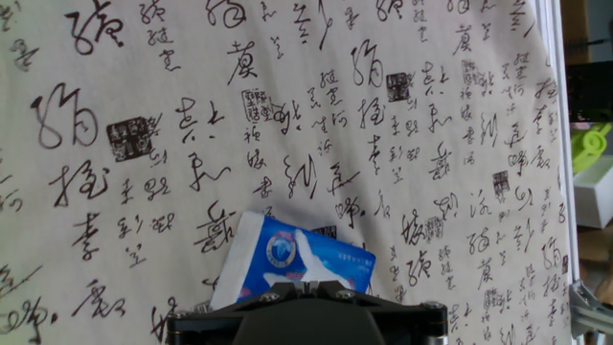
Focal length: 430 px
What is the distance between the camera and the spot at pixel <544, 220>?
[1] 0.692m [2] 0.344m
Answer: [1]
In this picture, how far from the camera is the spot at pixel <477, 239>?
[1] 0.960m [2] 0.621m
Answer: [2]
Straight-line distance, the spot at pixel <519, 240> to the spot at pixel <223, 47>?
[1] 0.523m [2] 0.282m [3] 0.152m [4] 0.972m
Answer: [1]
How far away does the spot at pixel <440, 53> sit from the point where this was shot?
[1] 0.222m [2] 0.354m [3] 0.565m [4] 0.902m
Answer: [3]
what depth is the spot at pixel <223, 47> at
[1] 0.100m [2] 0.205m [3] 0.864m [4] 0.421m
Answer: [4]
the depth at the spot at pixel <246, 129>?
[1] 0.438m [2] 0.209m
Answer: [1]
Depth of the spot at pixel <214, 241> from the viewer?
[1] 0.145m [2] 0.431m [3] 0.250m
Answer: [2]
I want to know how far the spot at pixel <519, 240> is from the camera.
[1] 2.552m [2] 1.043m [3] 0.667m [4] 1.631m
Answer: [3]
